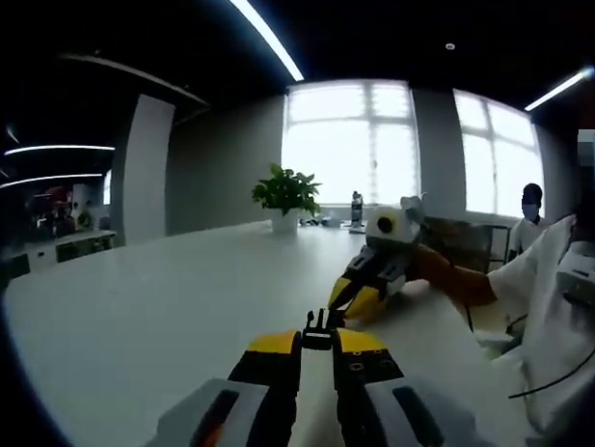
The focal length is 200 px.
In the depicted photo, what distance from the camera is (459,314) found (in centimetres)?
20.1

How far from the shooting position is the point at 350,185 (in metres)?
2.40

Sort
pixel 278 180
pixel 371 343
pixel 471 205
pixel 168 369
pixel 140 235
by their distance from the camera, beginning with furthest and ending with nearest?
pixel 140 235 → pixel 471 205 → pixel 278 180 → pixel 168 369 → pixel 371 343

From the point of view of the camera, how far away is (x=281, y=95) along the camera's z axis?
98.33 inches

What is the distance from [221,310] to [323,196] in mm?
2344

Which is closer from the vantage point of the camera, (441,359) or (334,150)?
(441,359)

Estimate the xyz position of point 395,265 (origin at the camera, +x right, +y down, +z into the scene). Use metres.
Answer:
(0.133, 0.056, 0.249)

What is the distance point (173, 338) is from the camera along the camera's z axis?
18.2cm

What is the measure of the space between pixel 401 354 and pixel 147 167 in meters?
3.09

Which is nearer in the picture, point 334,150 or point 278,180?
point 278,180

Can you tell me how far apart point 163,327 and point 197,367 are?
0.10m

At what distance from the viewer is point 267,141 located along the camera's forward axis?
2.59 meters

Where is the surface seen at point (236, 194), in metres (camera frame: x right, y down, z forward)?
(-0.855, -0.411, 2.770)

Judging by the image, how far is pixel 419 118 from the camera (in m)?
1.95

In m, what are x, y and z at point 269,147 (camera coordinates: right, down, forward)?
(-0.382, -1.021, 2.590)

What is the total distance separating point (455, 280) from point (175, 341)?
432 millimetres

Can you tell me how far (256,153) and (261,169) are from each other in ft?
0.84

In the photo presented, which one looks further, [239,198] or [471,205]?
[239,198]

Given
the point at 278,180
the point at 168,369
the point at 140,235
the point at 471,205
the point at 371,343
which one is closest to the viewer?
the point at 371,343

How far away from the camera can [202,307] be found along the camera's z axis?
0.884 feet

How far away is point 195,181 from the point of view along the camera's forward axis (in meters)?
3.02

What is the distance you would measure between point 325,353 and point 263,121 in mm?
2931

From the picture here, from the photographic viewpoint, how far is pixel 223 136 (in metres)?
2.81
